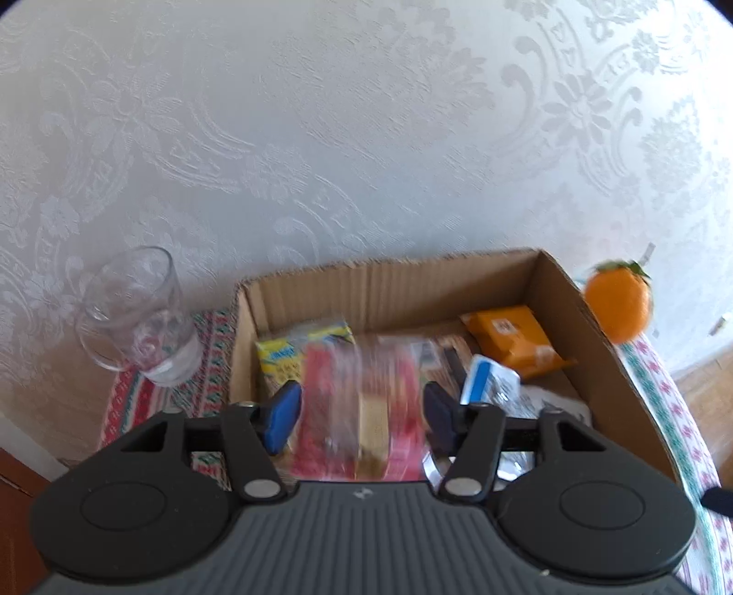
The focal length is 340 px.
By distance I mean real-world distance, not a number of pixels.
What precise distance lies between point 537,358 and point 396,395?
108 millimetres

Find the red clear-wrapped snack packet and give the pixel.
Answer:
[362, 408]

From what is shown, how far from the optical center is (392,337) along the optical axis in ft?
0.86

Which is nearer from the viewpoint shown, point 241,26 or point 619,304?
point 241,26

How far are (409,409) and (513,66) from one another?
0.25m

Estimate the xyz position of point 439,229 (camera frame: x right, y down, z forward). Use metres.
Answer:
(0.065, -0.066, 0.281)

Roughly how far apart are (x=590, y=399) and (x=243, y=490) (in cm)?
25.5

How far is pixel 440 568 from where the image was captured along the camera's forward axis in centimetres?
3.9

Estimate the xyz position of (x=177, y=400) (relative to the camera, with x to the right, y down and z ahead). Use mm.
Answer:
(-151, 77, 244)

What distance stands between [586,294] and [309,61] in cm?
31.7

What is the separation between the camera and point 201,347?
0.905 feet

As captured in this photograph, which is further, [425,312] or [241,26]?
[425,312]

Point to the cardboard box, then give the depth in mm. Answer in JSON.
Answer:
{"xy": [591, 330], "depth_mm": 213}

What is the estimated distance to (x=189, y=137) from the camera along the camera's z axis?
0.19 m

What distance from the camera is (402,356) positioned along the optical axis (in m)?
0.24

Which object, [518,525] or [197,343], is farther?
[197,343]

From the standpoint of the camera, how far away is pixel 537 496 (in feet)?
0.17

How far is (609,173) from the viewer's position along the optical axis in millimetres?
253

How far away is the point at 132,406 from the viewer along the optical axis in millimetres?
234
